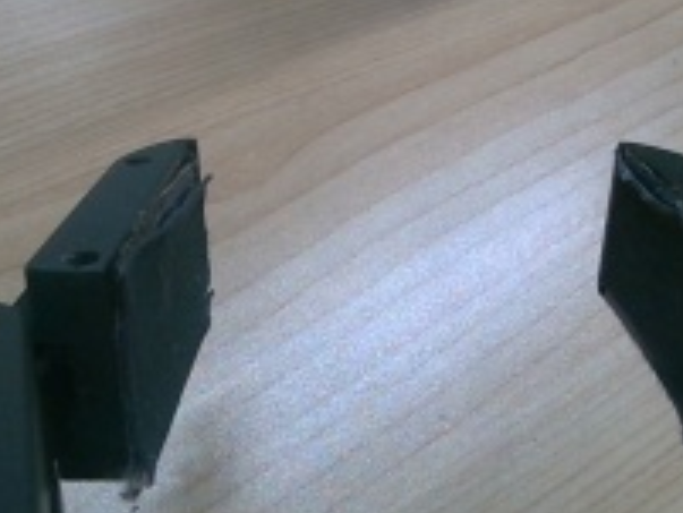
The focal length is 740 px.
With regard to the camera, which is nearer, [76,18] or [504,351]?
[504,351]

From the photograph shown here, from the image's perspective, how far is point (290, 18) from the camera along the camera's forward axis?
0.624ft

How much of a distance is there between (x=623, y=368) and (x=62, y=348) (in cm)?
11.4

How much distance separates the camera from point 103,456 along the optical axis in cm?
8.3

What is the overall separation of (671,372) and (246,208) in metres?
0.095

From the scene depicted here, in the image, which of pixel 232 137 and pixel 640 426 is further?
pixel 232 137

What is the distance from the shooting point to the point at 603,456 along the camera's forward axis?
14.2 cm

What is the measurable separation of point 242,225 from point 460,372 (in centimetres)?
5.5

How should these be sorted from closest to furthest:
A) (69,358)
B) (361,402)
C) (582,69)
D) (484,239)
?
(69,358) → (361,402) → (484,239) → (582,69)

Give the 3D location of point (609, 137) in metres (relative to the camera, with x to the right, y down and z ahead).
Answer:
(0.068, -0.030, 0.182)

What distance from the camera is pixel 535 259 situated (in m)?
0.162

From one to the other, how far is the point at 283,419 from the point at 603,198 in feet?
0.299

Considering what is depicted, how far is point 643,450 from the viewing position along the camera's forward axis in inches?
5.64

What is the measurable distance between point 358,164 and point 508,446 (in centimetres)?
7.0

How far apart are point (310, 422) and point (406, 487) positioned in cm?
2.1

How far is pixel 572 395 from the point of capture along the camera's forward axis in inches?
5.80

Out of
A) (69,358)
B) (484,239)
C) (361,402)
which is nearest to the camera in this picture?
(69,358)

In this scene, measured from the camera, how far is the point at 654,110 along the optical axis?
0.188m

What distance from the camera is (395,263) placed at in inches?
6.22

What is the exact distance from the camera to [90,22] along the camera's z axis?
18.2cm

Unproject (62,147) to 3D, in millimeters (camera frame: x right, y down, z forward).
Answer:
(-62, -24, 163)

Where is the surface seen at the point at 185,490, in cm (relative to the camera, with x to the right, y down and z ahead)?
(-2.7, 4.1, 13.1)

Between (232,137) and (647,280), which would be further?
(232,137)
